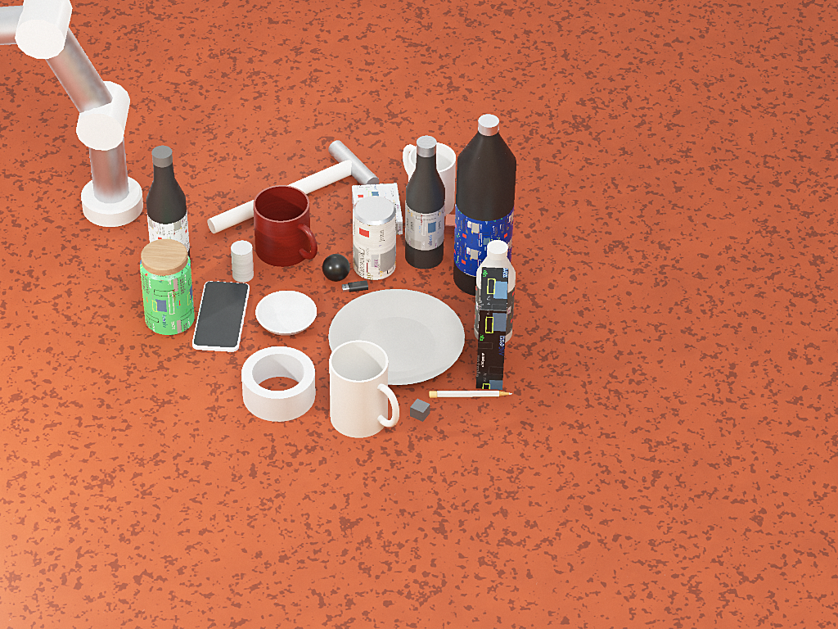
Query: does the bottle at [425, 209] sit further than 7 meters away from the lens
Return a boolean.
Result: False
Query: Estimate depth: the phone at [221, 316]. (Unit: metres) Leave out the unit.
Result: 3.46
Query: distance camera the point at [308, 251]
(Unit: metres) Leave out the unit.
Result: 3.57
Query: What's the 3D distance the bottle at [425, 209] to the point at [537, 209] (metres)? Leave out the unit.
Result: 0.26
Query: From where this photo was taken, how far away is the hammer at [305, 184] (metres)? Leave out the unit.
Result: 3.66
Query: Distance of the point at [537, 209] from the lens (metres)? Leave out the unit.
Result: 3.66
Query: Would you say the jar at [167, 287] sits under 6 meters away from the camera? Return a boolean.
Result: True
